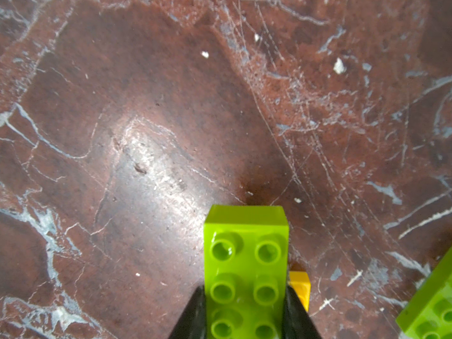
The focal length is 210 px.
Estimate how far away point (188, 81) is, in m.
0.107
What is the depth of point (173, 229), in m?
0.126
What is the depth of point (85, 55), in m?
0.107
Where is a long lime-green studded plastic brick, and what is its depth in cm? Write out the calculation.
Position in the image: (244, 231)
Opposite edges: (205, 283), (285, 283)
Apparent size = 285 - 205 = 80 px
Actual size: about 3.0 cm
Distance from the camera = focal length * actual size / apparent size = 210 * 3.0 / 80 = 7.9 cm
